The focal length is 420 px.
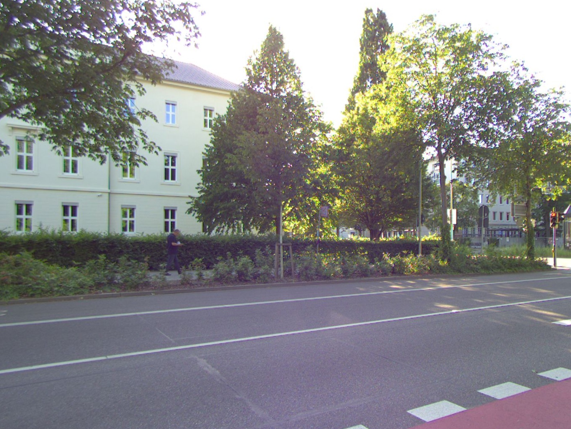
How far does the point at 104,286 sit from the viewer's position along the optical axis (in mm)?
11811

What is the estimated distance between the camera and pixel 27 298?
10301mm

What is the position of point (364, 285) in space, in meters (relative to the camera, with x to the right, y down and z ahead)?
(2.51, 2.14, 12.96)

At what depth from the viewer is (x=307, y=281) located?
14.0 m

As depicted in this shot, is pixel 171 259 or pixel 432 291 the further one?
pixel 171 259

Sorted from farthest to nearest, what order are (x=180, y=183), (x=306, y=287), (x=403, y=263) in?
(x=180, y=183)
(x=403, y=263)
(x=306, y=287)

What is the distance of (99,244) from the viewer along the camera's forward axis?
55.2ft

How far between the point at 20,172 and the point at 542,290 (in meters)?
30.4

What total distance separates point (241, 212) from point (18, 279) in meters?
13.6

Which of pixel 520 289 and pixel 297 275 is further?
pixel 297 275

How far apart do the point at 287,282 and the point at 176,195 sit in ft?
71.1

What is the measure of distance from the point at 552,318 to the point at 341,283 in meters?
6.72

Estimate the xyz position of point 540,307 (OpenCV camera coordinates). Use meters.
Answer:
(5.21, 1.82, 8.17)

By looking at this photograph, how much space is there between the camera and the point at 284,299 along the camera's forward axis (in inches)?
377

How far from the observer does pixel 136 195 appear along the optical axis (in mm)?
32070

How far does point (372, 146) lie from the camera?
20734 mm

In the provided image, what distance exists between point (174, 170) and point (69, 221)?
826cm

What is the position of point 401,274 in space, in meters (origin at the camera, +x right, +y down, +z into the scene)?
(4.67, 2.29, 16.35)

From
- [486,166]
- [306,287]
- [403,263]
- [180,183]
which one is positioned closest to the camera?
[306,287]

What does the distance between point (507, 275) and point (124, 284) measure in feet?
44.8

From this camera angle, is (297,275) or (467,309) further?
(297,275)

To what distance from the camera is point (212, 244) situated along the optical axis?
19.2 m

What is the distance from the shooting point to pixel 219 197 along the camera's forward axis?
80.9 feet
